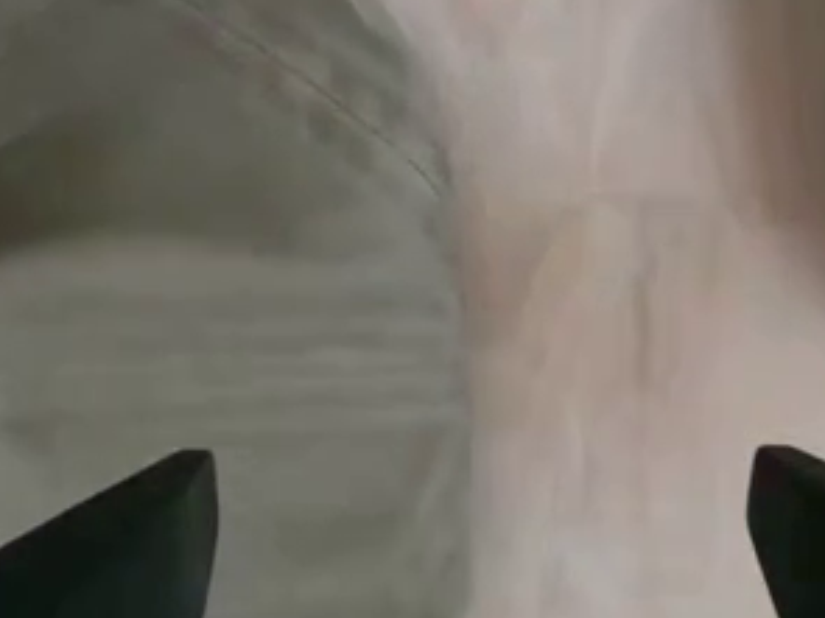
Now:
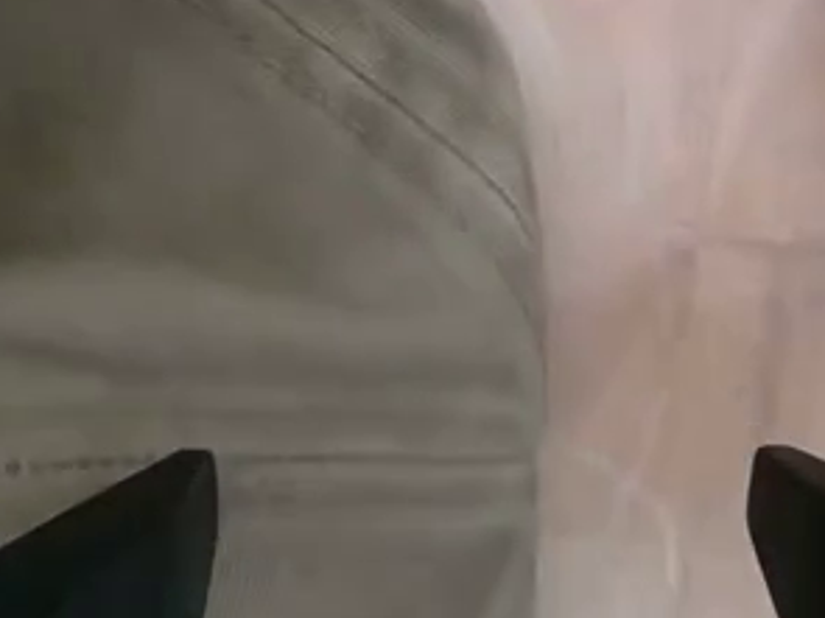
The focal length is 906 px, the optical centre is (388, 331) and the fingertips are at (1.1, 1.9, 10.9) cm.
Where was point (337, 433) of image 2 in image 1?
[313, 349]
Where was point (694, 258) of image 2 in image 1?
[580, 210]
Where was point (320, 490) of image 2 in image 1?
[302, 391]
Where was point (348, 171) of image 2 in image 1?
[309, 159]
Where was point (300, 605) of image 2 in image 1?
[290, 480]
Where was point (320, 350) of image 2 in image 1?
[297, 289]
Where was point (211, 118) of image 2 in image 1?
[210, 124]
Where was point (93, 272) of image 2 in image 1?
[125, 241]
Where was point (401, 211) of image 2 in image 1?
[348, 186]
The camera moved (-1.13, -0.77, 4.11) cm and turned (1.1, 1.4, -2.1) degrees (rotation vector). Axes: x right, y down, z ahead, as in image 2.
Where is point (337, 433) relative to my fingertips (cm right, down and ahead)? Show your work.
Same point in image 1: (313, 349)
Lens distortion: small
Without the rotation = (313, 349) rotated by (-1.1, -1.4, 2.1) degrees = (290, 363)
Disparity in y = 363 - 433 = -70 px
Pixels from centre = 363 - 331 = 32 px
Depth = (focal length × move down - pixels from centre × move ahead) / disparity = (906 × (-0.77) - 32 × 4.11) / (-70) = (-697.62 - 131.52) / (-70) = -829.14 / (-70) = 11.8 cm
Right of the camera = (x - centre x) × depth / focal length = (337 - 388) × 11.8 / 906 = -0.7 cm
Down from the camera = (y - centre y) × depth / focal length = (433 - 331) × 11.8 / 906 = 1.3 cm
From the fingertips = (right, down, depth) - fingertips = (-0.7, 1.3, 11.8) - (1.1, 1.9, 10.9) = (-1.8, -0.6, 0.9) cm
Between the fingers? maybe
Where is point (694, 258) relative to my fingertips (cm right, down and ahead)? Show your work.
Same point in image 1: (580, 210)
Lens distortion: small
Without the rotation = (580, 210) rotated by (-1.1, -1.4, 2.1) degrees = (561, 235)
Disparity in x = 561 - 694 = -133 px
Pixels from centre = 561 - 388 = 173 px
Depth = (focal length × move right - pixels from centre × move ahead) / disparity = (906 × (-1.13) - 173 × 4.11) / (-133) = (-1023.78 - 711.03) / (-133) = -1734.81 / (-133) = 13.0 cm
Right of the camera = (x - centre x) × depth / focal length = (694 - 388) × 13.0 / 906 = 4.4 cm
Down from the camera = (y - centre y) × depth / focal length = (258 - 331) × 13.0 / 906 = -1.0 cm
From the fingertips = (right, down, depth) - fingertips = (4.4, -1.0, 13.0) - (1.1, 1.9, 10.9) = (3.3, -2.9, 2.1) cm
Between the fingers? no
